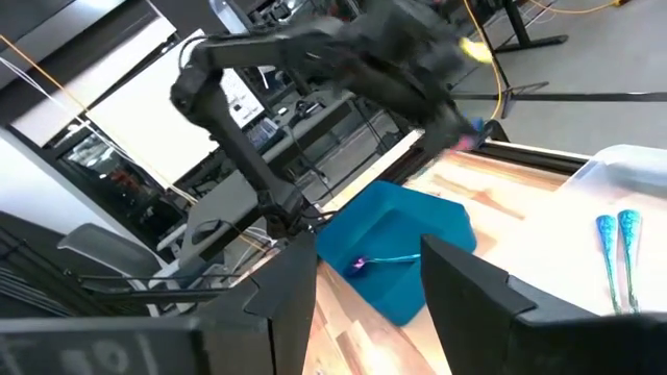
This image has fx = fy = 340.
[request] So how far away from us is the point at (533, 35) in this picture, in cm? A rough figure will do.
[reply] 314
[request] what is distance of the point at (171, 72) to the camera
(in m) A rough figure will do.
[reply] 2.84
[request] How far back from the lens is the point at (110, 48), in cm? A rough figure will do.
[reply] 280
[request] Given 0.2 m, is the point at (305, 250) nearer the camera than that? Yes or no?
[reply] yes
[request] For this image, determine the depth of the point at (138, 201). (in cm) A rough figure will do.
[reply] 330
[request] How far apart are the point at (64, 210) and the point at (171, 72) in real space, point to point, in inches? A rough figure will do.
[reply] 60
